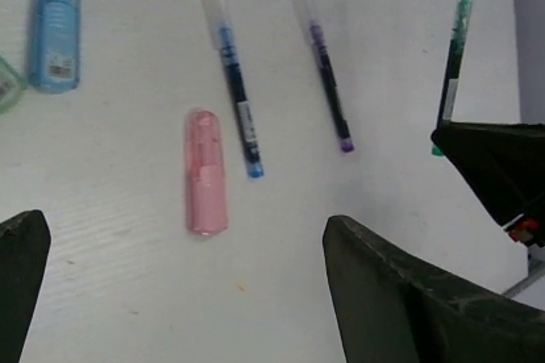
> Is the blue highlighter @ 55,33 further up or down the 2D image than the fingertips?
The blue highlighter @ 55,33 is further up in the 2D image.
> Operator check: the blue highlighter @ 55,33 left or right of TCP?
That's left.
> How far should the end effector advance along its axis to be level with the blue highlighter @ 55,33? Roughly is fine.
6 inches ahead.
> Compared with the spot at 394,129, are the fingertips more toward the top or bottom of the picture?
The fingertips are closer to the bottom edge than the spot at 394,129.
